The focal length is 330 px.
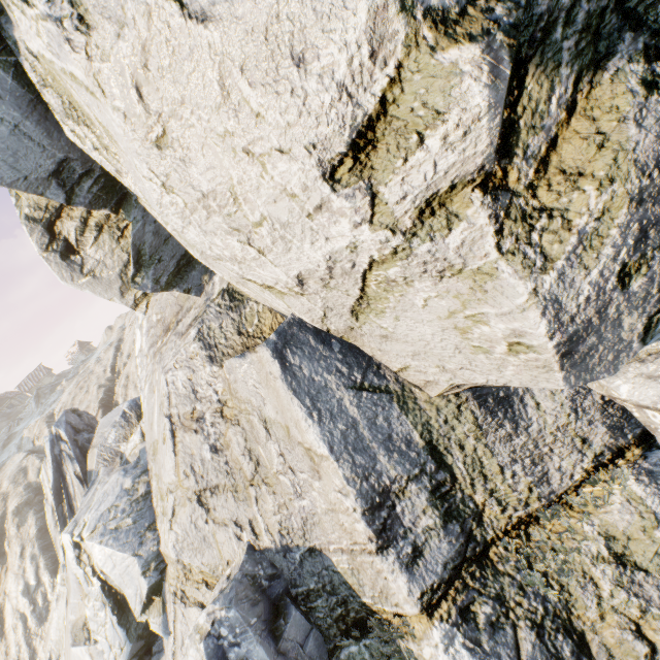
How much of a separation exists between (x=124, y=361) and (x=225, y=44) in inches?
1399

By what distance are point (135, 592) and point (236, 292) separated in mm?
9390

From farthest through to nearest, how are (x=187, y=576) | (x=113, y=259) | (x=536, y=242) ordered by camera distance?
1. (x=113, y=259)
2. (x=187, y=576)
3. (x=536, y=242)

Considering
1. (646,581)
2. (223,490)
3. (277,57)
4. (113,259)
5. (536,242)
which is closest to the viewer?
(277,57)

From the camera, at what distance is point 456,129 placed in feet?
7.57

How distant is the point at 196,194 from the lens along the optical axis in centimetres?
477

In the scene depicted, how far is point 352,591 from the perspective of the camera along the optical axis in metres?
6.21

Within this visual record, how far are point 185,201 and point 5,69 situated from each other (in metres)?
5.59

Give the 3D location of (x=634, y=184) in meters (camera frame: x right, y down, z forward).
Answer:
(2.44, -1.17, 2.64)

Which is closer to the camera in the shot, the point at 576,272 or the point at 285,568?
the point at 576,272

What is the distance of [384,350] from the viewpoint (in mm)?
5664

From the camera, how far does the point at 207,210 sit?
491 centimetres

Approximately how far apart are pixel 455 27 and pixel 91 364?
52874 millimetres

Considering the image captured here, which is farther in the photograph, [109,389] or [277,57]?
[109,389]

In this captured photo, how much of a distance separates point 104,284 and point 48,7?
28.9 feet

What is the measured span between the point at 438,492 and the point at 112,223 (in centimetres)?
1105

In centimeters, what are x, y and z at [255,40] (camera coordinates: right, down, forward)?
(-62, -239, 273)

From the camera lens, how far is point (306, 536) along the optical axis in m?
6.88

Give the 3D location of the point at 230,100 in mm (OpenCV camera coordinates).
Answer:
(-995, -2294, 3299)

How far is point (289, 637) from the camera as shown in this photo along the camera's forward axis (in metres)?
6.35

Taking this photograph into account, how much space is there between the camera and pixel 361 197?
329 centimetres

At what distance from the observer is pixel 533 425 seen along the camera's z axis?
5.12 meters

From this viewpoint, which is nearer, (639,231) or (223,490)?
(639,231)
